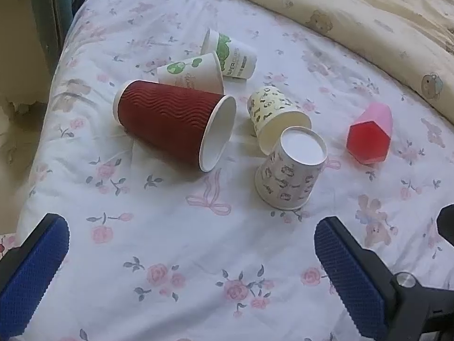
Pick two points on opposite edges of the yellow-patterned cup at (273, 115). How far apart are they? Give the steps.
Real size ≈ 5.6 cm
Endpoints: (253, 128), (293, 103)
Apparent size = sqrt((293 - 253)^2 + (128 - 103)^2) = 47 px
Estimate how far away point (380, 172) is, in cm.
34.0
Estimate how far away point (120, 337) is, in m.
0.18
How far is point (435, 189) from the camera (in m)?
0.31
